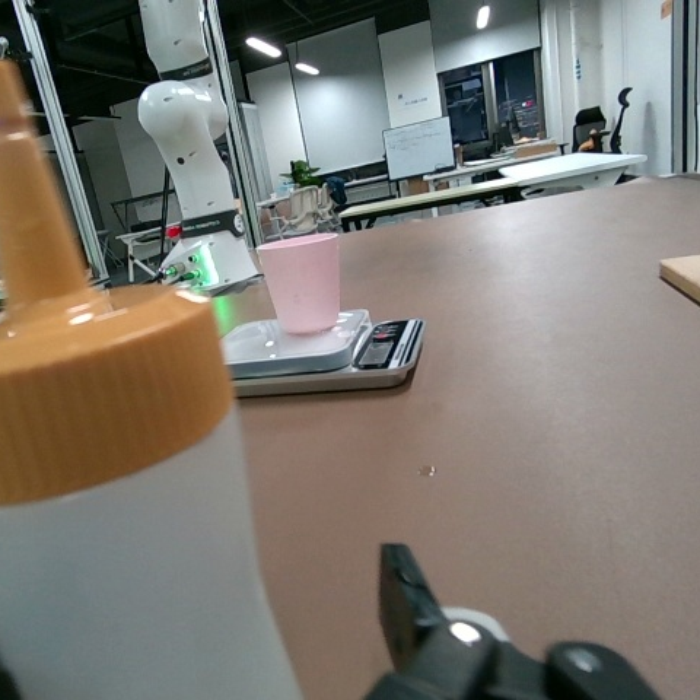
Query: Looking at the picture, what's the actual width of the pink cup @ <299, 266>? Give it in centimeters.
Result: 6.4 cm.
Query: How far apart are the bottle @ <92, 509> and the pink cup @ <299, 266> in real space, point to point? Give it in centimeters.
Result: 43.7 cm.
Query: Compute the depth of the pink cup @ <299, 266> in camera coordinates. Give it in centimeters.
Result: 49.8 cm.
